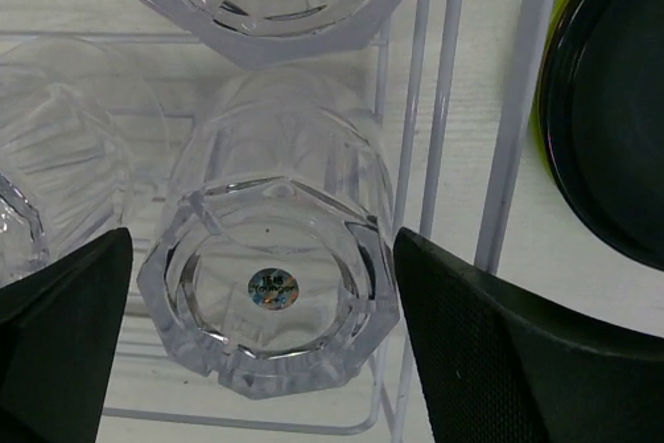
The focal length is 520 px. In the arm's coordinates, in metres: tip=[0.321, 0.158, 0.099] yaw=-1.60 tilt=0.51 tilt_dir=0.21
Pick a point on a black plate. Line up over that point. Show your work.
Black plate: at (606, 95)
Where the gripper would land: (259, 226)
Error right in the image ≈ 0.120 m
Error up in the image ≈ 0.025 m
Image right, in the arm's axes = (cos(yaw), sin(yaw)) = (cos(-1.60), sin(-1.60)) = (-0.029, -1.000)
Image up, in the arm's axes = (-sin(yaw), cos(yaw)) = (1.000, -0.029)
Move = error right × image right + error up × image up = 0.120 × (-0.029, -1.000) + 0.025 × (1.000, -0.029) = (0.022, -0.121) m
Target = tip + move = (0.321, 0.158) + (0.022, -0.121) = (0.343, 0.037) m
Length of the move = √(0.022² + (-0.121)²) = 0.123 m
Lined up before moving (within 0.02 m)? 0.123 ≥ 0.02, so no
